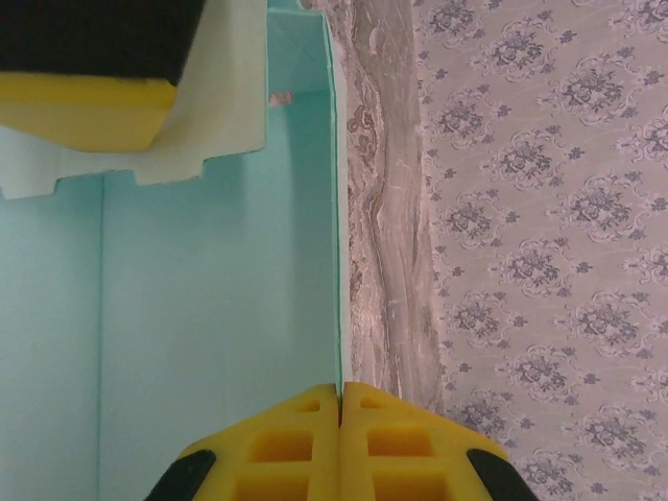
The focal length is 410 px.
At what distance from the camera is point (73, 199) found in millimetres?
150

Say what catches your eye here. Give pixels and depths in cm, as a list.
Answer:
- paper box (209, 291): 15.5 cm

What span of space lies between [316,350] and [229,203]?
0.064 meters

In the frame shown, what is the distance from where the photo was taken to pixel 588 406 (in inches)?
16.45

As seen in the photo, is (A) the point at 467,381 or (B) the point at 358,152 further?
(A) the point at 467,381

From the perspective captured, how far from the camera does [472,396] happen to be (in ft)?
1.587

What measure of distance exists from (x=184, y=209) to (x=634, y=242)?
41.4 cm

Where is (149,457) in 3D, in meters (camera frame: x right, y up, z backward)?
(-0.072, -0.080, -0.157)

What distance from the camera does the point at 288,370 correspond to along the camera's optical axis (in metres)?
0.149

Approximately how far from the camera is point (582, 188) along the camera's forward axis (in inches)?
15.99

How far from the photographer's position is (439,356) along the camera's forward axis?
50.1 centimetres

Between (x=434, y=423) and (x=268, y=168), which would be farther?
(x=268, y=168)

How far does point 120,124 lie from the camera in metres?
0.072

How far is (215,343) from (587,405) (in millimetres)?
424

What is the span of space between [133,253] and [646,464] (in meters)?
0.494

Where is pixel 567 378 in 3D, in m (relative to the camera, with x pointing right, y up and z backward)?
(0.245, -0.135, -0.427)

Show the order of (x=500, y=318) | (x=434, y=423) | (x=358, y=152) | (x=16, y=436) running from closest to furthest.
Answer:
(x=434, y=423)
(x=16, y=436)
(x=358, y=152)
(x=500, y=318)

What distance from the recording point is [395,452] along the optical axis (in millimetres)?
73
